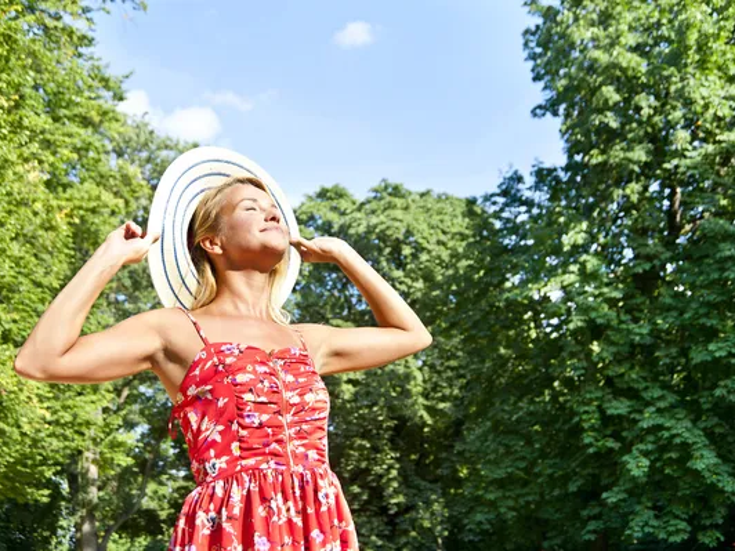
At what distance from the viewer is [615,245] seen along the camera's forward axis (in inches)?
728

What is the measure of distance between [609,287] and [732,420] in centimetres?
327

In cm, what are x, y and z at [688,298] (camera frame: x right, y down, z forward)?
(600, 44, 1733)

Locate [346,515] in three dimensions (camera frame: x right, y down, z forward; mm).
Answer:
(-57, 640, 2456)

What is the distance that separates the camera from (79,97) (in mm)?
19317

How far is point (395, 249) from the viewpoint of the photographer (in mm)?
27891

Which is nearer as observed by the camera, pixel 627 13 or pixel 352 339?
pixel 352 339

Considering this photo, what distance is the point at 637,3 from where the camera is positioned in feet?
62.1

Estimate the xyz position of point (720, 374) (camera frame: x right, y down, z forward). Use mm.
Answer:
(6432, 1813, 16911)

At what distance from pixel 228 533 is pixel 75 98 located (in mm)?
18167

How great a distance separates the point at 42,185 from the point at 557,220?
10.1 metres

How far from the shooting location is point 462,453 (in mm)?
26747

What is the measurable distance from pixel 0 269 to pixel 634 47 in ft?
42.5

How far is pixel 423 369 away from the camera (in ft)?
88.8

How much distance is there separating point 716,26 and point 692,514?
9.31 meters

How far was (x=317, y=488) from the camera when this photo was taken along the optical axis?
7.95 ft

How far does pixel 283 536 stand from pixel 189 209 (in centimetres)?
108

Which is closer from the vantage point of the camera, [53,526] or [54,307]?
[54,307]

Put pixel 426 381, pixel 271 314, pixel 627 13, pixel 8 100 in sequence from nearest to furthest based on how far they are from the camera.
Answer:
pixel 271 314 < pixel 8 100 < pixel 627 13 < pixel 426 381

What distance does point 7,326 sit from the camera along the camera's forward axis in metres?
16.5

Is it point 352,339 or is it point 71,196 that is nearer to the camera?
point 352,339

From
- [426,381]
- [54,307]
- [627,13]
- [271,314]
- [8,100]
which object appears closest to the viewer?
[54,307]

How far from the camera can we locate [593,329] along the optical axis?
1881 centimetres
